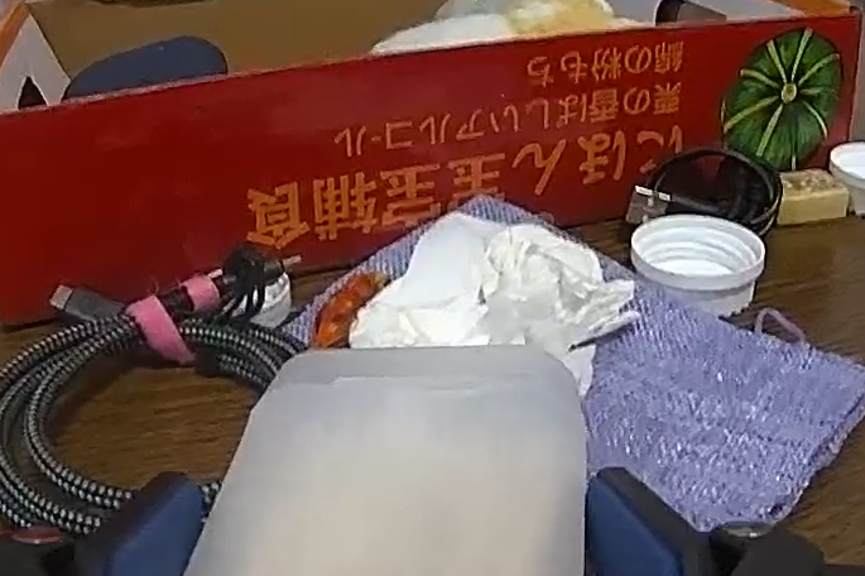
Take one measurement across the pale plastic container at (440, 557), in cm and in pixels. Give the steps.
True span: about 5.3 cm
Endpoints: (191, 562), (582, 555)
Apparent span = sqrt((582 - 191)^2 + (562 - 555)^2) = 391 px
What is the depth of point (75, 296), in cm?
27.6
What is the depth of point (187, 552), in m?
0.127
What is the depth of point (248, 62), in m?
0.502
